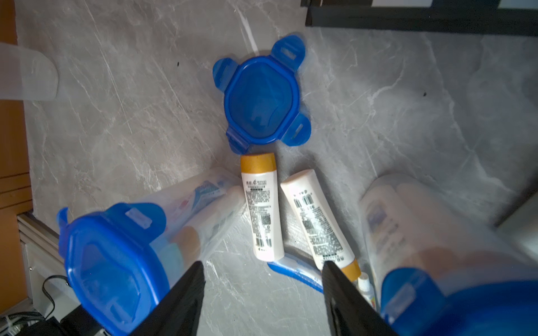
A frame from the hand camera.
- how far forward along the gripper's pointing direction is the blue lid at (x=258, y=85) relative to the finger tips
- 0.152 m
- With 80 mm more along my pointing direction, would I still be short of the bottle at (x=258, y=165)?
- yes
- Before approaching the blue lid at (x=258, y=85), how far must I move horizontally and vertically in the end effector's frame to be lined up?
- 0.006 m to the left and 0.067 m up
